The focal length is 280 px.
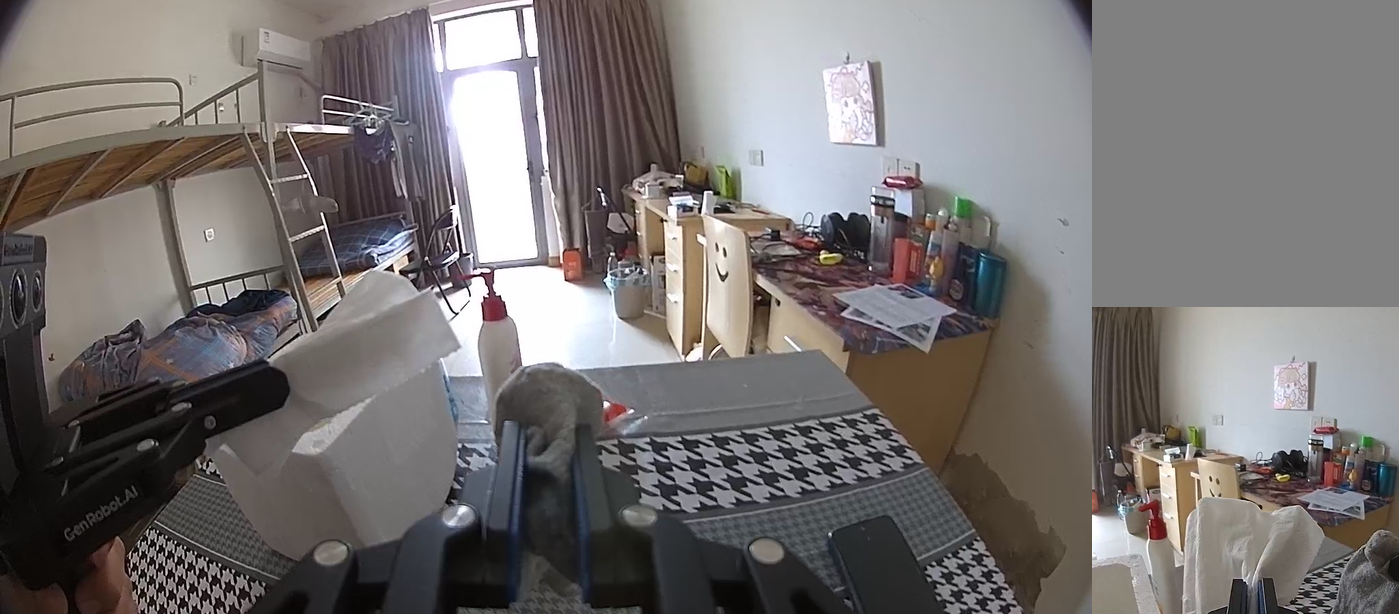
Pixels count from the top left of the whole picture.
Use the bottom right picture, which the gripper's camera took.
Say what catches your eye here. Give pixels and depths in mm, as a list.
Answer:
- white paper towel (1244, 544): 143 mm
- sock (1373, 598): 162 mm

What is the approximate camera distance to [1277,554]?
0.434ft

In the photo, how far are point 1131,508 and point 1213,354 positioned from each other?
1611 millimetres

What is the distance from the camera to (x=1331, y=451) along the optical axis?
1373 mm

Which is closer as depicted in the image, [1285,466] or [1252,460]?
[1285,466]

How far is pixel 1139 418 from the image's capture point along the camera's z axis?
142.11 inches

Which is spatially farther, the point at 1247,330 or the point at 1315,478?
the point at 1247,330

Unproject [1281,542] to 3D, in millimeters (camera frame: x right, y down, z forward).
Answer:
(19, 42, 139)

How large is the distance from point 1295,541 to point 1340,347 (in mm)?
1480

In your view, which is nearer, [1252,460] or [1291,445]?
[1291,445]

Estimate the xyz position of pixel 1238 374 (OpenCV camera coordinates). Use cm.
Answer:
(-5.8, -69.1, 214.6)

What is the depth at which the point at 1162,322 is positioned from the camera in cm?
347.4

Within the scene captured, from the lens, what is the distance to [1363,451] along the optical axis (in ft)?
4.128

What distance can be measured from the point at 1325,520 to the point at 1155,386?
343.3 centimetres

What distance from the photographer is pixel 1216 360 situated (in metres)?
2.413

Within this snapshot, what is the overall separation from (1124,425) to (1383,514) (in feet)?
10.914

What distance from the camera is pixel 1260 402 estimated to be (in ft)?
6.370

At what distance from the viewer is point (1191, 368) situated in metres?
2.826
